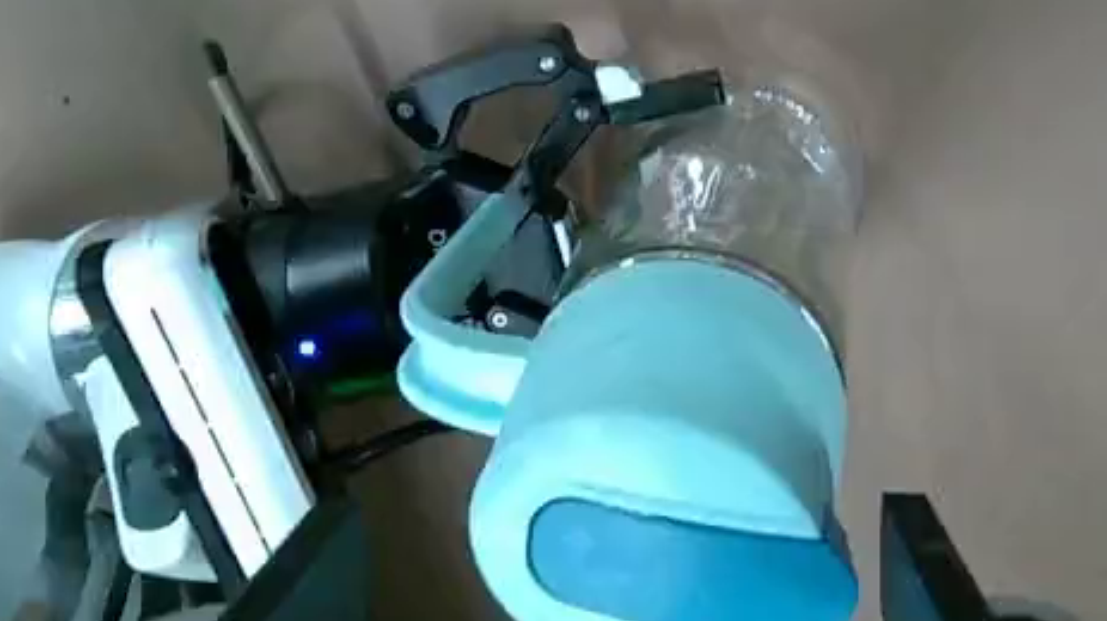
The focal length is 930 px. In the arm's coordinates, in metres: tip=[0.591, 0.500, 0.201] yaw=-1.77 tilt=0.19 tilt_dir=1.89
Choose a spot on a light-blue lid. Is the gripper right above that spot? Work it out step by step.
Light-blue lid: pixel (665, 431)
Where the gripper would land: (629, 509)
Gap right in the picture ≈ 0.009 m
Gap up in the picture ≈ 0.021 m
Picture right, in the arm's axes = (cos(yaw), sin(yaw)) = (cos(-1.77), sin(-1.77)) = (-0.198, -0.980)
Picture up, in the arm's axes = (-sin(yaw), cos(yaw)) = (0.980, -0.198)
Move = gap right * picture right + gap up * picture up = 0.009 * (-0.198, -0.980) + 0.021 * (0.980, -0.198) = (0.019, -0.013) m
New position = tip + move = (0.591, 0.500) + (0.019, -0.013) = (0.610, 0.487) m
Distance to move = sqrt(0.019^2 + (-0.013)^2) = 0.023 m
Lined up (within 0.02 m)? 0.023 >= 0.02, so no
